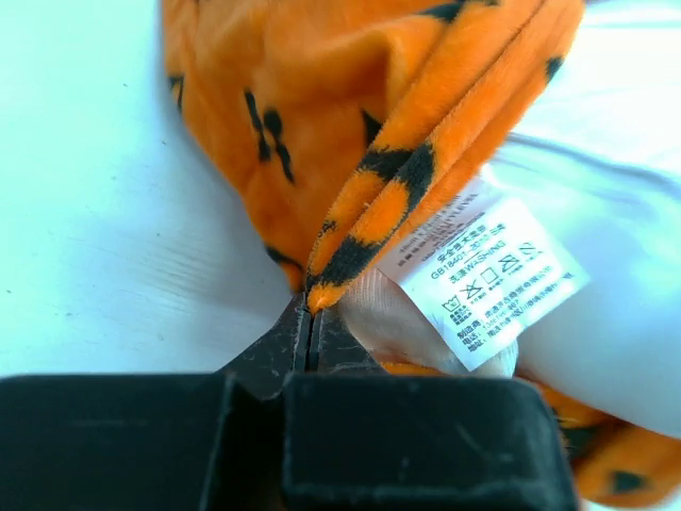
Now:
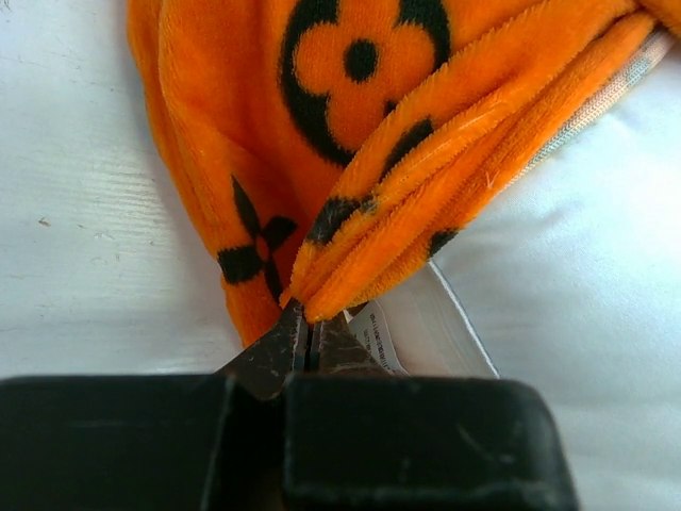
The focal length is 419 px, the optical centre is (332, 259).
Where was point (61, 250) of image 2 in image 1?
[164, 155]
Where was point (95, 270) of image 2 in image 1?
[179, 171]
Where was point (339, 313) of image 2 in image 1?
on the gripper
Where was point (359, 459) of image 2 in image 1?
on the gripper
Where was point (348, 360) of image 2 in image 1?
on the gripper
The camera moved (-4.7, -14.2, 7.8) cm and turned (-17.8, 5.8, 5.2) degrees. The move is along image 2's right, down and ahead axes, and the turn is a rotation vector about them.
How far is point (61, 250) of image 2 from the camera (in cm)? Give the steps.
Same point in image 1: (164, 155)
Lens distortion: small
Without the rotation = (164, 155) rotated by (17.8, -5.8, -5.2) degrees = (67, 12)
Parallax in y = 12 - 250 = -238 px
Pixels from centre = 12 - 259 = -247 px
Depth = (focal length · move down - pixels from centre · move ahead) / parallax = (419 · (-14.2) - (-247) · 7.8) / (-238) = (-5949.8 - (-1926.6)) / (-238) = -4023.2 / (-238) = 16.9 cm
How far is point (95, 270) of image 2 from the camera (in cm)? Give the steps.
Same point in image 1: (179, 171)
Lens distortion: small
Without the rotation = (179, 171) rotated by (17.8, -5.8, -5.2) degrees = (90, 32)
Parallax in y = 32 - 270 = -238 px
Pixels from centre = 32 - 259 = -227 px
Depth = (focal length · move down - pixels from centre · move ahead) / parallax = (419 · (-14.2) - (-227) · 7.8) / (-238) = (-5949.8 - (-1770.6)) / (-238) = -4179.2 / (-238) = 17.6 cm
